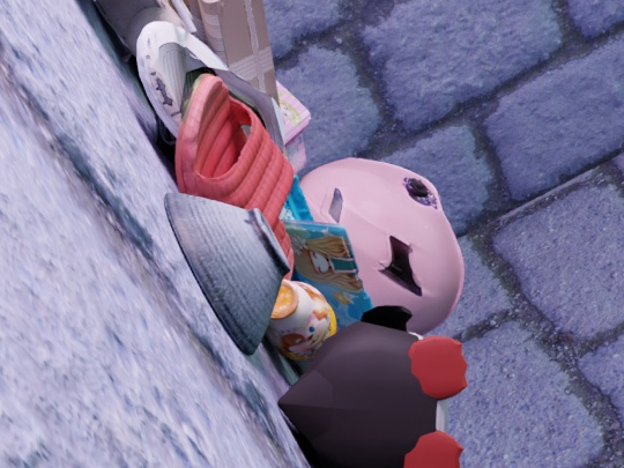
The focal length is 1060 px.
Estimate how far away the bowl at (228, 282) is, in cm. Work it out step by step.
Edge pixels: (170, 192), (254, 353)
Actual span: about 13.6 cm
Apparent span = sqrt((254 - 170)^2 + (353 - 192)^2) = 182 px
Depth = focal length * actual span / apparent span = 1060 * 13.6 / 182 = 79.2 cm
